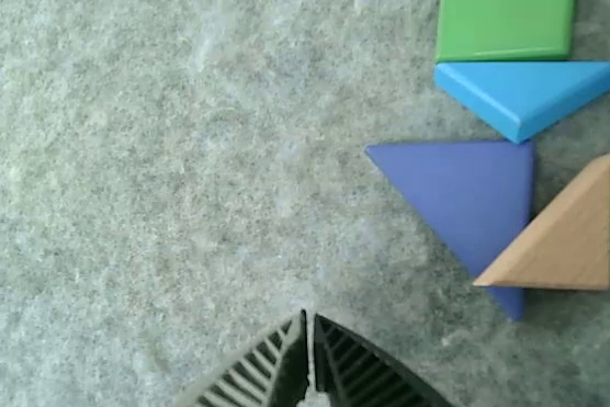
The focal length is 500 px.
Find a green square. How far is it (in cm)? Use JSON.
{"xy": [505, 27], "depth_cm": 12.4}
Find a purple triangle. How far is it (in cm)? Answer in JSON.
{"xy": [466, 198], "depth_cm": 12.7}
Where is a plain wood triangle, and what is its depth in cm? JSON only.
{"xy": [560, 244], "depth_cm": 11.4}
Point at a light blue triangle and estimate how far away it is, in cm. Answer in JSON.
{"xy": [527, 90], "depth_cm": 12.1}
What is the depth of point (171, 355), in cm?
15.0
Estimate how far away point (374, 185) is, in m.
0.14
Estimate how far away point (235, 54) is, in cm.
15.2
